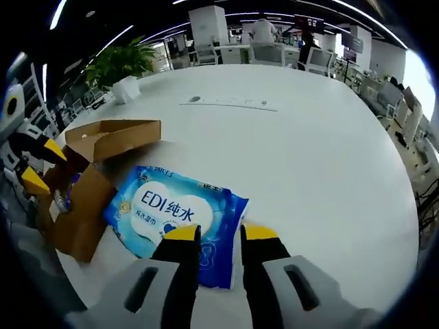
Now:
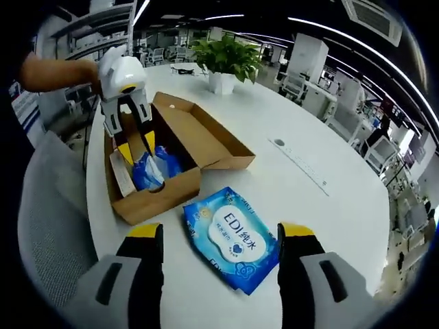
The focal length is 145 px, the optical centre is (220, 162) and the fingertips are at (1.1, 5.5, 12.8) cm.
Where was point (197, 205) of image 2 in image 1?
[113, 204]
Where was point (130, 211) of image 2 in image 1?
[69, 246]
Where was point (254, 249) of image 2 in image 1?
[193, 217]
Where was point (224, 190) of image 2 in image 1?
[135, 171]
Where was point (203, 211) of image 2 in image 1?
[122, 206]
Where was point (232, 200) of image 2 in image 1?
[147, 177]
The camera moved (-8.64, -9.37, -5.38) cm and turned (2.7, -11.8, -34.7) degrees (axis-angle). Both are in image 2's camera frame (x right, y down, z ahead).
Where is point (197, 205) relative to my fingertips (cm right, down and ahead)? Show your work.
Same point in image 1: (113, 204)
Lens distortion: too large to triangulate
Depth by eye ≈ 24.1 cm
Right of the camera ≈ -4.0 cm
Down from the camera ≈ 7.4 cm
From the fingertips = (right, down, depth) - fingertips = (-4.0, 7.4, 24.1) - (1.1, 5.5, 12.8) = (-5.1, 1.9, 11.3) cm
Would closing now pinch that exact spot? no
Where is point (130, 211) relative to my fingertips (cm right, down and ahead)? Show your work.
Same point in image 1: (69, 246)
Lens distortion: too large to triangulate
Depth by eye ≈ 19.0 cm
Right of the camera ≈ -14.3 cm
Down from the camera ≈ 7.8 cm
From the fingertips = (right, down, depth) - fingertips = (-14.3, 7.8, 19.0) - (1.1, 5.5, 12.8) = (-15.4, 2.3, 6.2) cm
Would closing now pinch that exact spot? no
